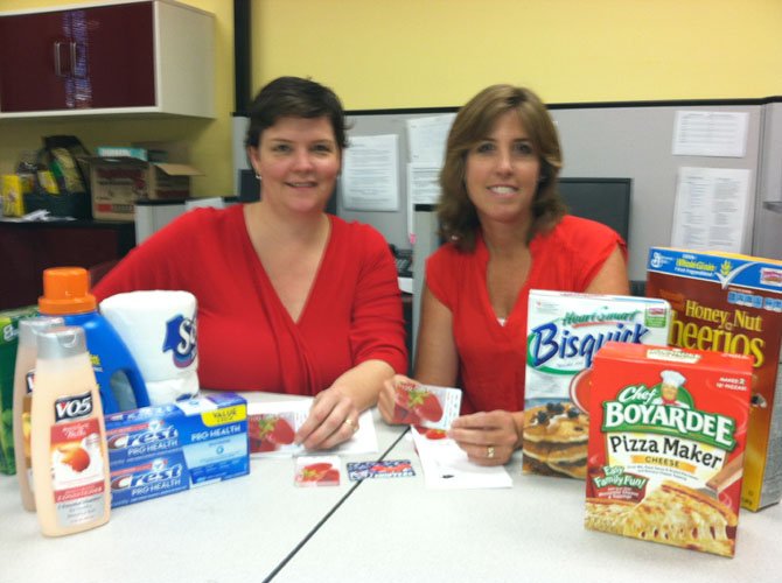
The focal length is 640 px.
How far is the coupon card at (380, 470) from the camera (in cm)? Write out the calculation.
Endpoints: (347, 473), (413, 467)
True size ≈ 10.4 cm
Size in the image = sqrt((413 - 347)^2 + (473 - 467)^2) = 66 px
Depth = focal length * true size / size in the image = 640 * 10.4 / 66 = 100.8 cm
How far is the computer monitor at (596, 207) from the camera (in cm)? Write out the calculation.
Endpoints: (559, 195), (631, 195)
True size ≈ 25.1 cm
Size in the image = 631 - 559 = 72 px
Depth = focal length * true size / size in the image = 640 * 25.1 / 72 = 223.1 cm
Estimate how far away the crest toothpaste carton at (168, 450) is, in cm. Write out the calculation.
Endpoints: (109, 462), (248, 432)
True size ≈ 20.4 cm
Size in the image = sqrt((248 - 109)^2 + (462 - 432)^2) = 142 px
Depth = focal length * true size / size in the image = 640 * 20.4 / 142 = 91.9 cm
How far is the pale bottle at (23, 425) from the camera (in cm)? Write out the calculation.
Endpoints: (52, 316), (23, 507)
True size ≈ 24.8 cm
Size in the image = sqrt((52 - 23)^2 + (507 - 316)^2) = 193 px
Depth = focal length * true size / size in the image = 640 * 24.8 / 193 = 82.2 cm
